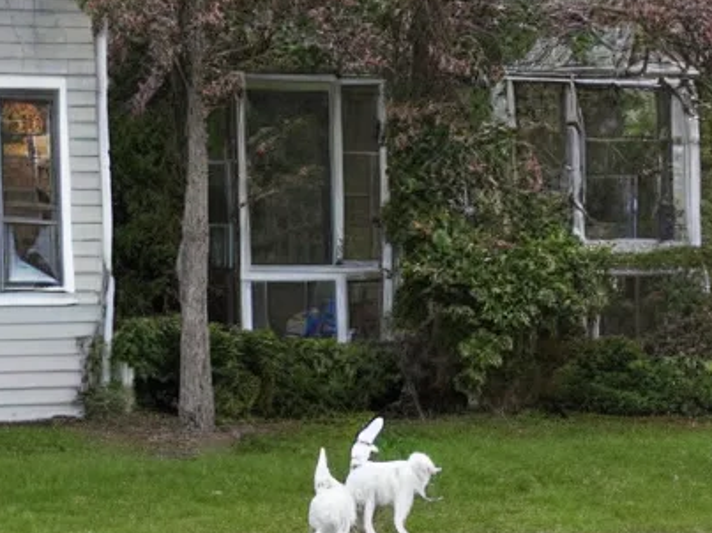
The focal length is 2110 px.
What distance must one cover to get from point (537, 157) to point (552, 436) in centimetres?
410

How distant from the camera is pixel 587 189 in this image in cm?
2224

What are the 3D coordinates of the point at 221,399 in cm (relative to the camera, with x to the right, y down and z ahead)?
(-119, 118, 1885)

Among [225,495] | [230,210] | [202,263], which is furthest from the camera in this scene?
[230,210]

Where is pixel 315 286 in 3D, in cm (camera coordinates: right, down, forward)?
(-40, 20, 2117)

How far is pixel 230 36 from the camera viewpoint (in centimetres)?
1774

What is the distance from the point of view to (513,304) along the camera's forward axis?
18785mm

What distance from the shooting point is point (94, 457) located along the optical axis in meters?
16.2

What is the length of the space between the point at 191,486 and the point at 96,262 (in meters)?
3.59

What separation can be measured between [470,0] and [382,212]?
7.52 feet

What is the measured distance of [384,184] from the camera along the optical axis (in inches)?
821

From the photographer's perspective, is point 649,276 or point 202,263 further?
point 649,276

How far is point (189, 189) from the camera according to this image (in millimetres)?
17715

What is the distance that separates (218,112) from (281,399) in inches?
122

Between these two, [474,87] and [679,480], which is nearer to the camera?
[679,480]

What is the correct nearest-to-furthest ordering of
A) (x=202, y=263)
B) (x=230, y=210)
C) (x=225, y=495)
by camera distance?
1. (x=225, y=495)
2. (x=202, y=263)
3. (x=230, y=210)

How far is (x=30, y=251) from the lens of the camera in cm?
1811

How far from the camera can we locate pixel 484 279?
61.6 ft

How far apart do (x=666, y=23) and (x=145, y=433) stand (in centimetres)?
567

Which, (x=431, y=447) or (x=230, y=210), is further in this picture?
(x=230, y=210)

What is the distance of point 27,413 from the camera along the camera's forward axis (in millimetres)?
17974

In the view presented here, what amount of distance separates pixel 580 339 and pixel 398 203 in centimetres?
227

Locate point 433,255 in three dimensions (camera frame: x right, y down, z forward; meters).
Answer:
(0.70, -0.10, 19.13)
